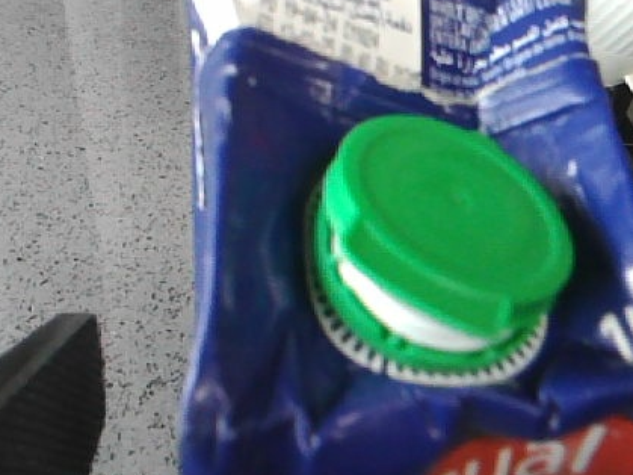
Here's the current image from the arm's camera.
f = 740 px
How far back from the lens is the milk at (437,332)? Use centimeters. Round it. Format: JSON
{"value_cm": 8}

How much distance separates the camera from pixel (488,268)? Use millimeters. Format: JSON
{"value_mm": 80}

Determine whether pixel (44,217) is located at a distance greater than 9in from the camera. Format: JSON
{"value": true}

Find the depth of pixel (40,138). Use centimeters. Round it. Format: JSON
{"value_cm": 41}

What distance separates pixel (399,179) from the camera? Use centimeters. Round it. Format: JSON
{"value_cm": 9}

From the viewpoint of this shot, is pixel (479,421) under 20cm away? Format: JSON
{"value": true}

